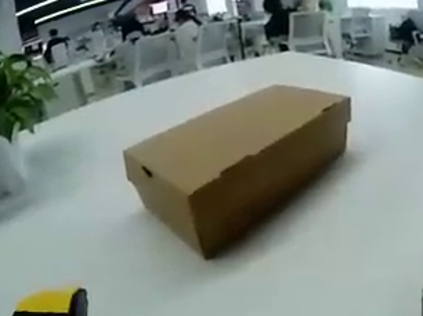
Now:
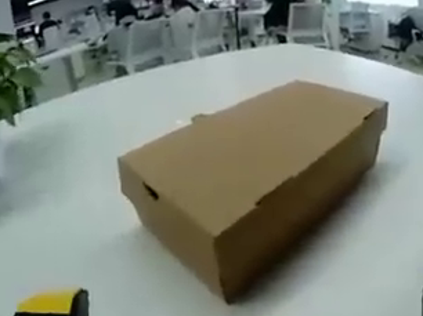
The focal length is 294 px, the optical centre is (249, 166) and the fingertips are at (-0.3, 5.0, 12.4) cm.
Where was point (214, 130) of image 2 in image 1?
[200, 127]
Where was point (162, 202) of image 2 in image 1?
[155, 178]
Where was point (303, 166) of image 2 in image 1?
[262, 147]
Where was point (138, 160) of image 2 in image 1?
[138, 151]
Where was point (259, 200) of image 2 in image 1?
[223, 171]
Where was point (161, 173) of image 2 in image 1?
[154, 157]
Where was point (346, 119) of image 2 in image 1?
[307, 113]
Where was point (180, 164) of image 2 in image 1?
[170, 150]
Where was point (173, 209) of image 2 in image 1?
[162, 181]
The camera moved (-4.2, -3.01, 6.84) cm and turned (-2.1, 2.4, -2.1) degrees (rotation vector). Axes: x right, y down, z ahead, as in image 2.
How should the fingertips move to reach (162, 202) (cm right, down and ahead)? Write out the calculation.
Match in image 1: (155, 178)
Lens distortion: small
Corrected for the turn = (155, 178) rotated by (2.1, -2.4, 2.1) degrees = (141, 164)
Shift in y = 164 - 202 = -38 px
Pixels from centre = 164 - 166 = -2 px
Depth = (focal length × move down - pixels from centre × move ahead) / shift = (294 × (-3.01) - (-2) × 6.84) / (-38) = (-884.94 - (-13.68)) / (-38) = -871.26 / (-38) = 22.9 cm
Right of the camera ≈ -7.0 cm
Down from the camera ≈ 2.9 cm
Offset = (right, down, depth) - fingertips = (-7.0, 2.9, 22.9) - (-0.3, 5.0, 12.4) = (-6.7, -2.1, 10.5) cm
Would the fingertips close on that exact spot? no
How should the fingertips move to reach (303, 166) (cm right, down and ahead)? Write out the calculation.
Match in image 1: (262, 147)
Lens distortion: small
Corrected for the turn = (262, 147) rotated by (2.1, -2.4, 2.1) degrees = (251, 136)
Shift in x = 251 - 303 = -52 px
Pixels from centre = 251 - 249 = 2 px
Depth = (focal length × move right - pixels from centre × move ahead) / shift = (294 × (-4.2) - 2 × 6.84) / (-52) = (-1234.8 - 13.68) / (-52) = -1248.48 / (-52) = 24.0 cm
Right of the camera = (x - centre x) × depth / focal length = (303 - 249) × 24.0 / 294 = 4.4 cm
Down from the camera = (y - centre y) × depth / focal length = (166 - 166) × 24.0 / 294 = 0.0 cm
Offset = (right, down, depth) - fingertips = (4.4, 0.0, 24.0) - (-0.3, 5.0, 12.4) = (4.7, -5.0, 11.6) cm
Would the fingertips close on that exact spot? no
